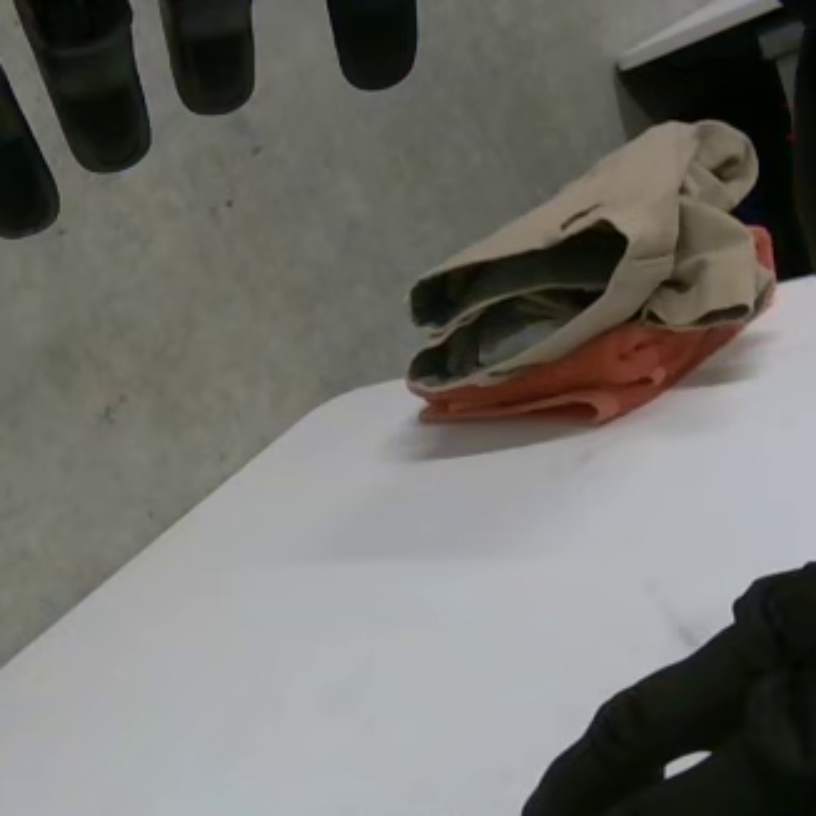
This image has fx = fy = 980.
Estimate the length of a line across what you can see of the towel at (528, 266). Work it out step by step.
True span: about 19.9 cm
Endpoints: (409, 296), (729, 216)
Span in pixels = sqrt((729 - 409)^2 + (296 - 216)^2) = 330 px
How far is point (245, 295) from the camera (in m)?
0.92
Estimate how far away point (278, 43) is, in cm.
100.1
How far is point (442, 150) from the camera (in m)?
1.21
